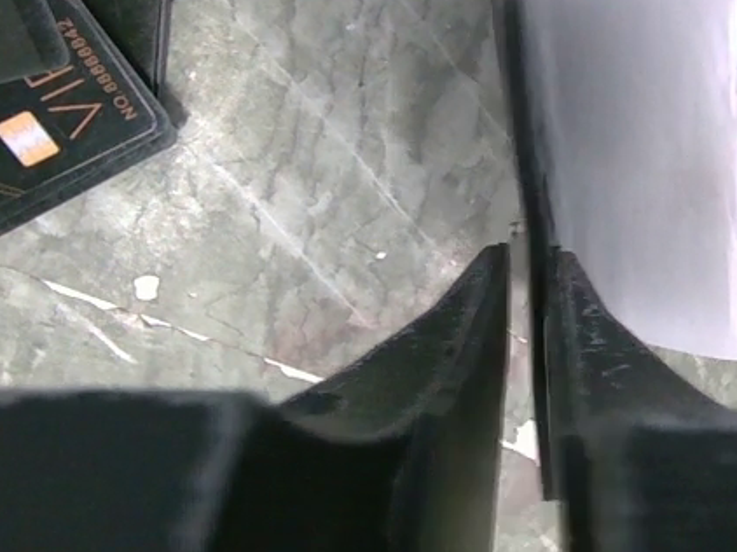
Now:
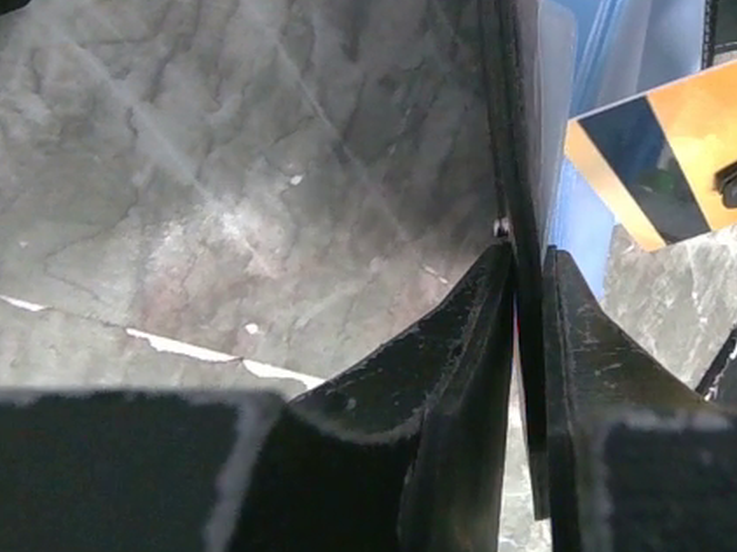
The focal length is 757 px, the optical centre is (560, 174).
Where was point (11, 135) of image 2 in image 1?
[180, 224]
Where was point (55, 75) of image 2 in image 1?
[204, 185]
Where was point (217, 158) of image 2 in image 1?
[318, 238]
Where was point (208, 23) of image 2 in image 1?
[303, 143]
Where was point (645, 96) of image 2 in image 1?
moved
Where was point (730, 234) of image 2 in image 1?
out of view
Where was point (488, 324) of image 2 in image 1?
on the gripper
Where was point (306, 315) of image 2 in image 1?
hidden
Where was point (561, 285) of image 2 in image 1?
on the gripper
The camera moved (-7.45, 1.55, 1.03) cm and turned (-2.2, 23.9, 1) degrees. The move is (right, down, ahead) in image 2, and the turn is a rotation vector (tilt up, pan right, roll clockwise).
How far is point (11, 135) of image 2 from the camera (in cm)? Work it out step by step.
In image 1: (180, 224)
Lens distortion: too large to triangulate
Depth by eye ≈ 12.7 cm
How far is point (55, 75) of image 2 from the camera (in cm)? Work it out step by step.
In image 1: (204, 185)
Lens distortion: small
With the camera's turn undone = (204, 185) rotated by (2.2, -23.9, -1) degrees = (-313, 166)
Shift in x = -313 − 55 = -368 px
Pixels from centre = -313 − 560 = -873 px
Depth = (focal length × move right − pixels from centre × move ahead) ÷ shift = (757 × (-7.45) − (-873) × 1.03) ÷ (-368) = (-5639.65 − (-899.19)) ÷ (-368) = -4740.46 ÷ (-368) = 12.9 cm
